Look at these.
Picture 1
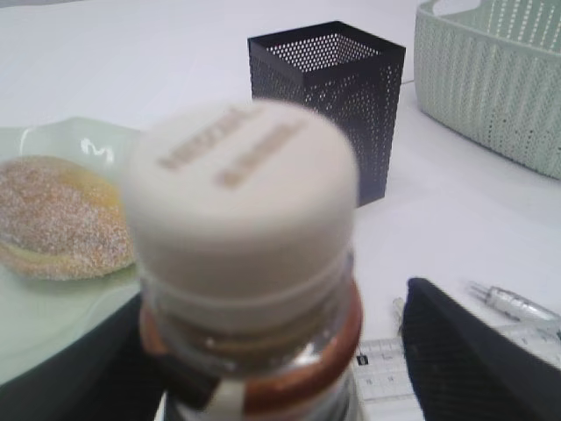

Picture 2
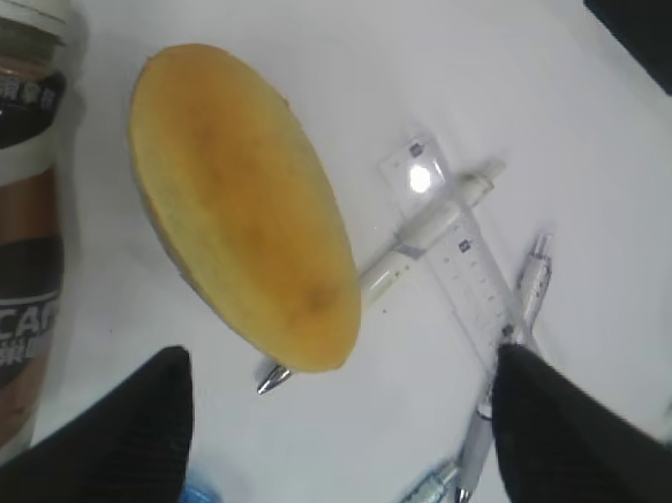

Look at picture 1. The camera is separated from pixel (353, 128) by 26.3 centimeters.
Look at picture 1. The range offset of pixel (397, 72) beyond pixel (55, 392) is 18.5 centimeters.
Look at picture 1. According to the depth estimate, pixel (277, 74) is 25.1 centimeters from the camera.
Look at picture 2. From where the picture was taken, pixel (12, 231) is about 16.5 centimeters away.
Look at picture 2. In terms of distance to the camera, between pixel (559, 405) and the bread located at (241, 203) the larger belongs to the bread located at (241, 203).
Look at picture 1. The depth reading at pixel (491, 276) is 25.5 centimeters.
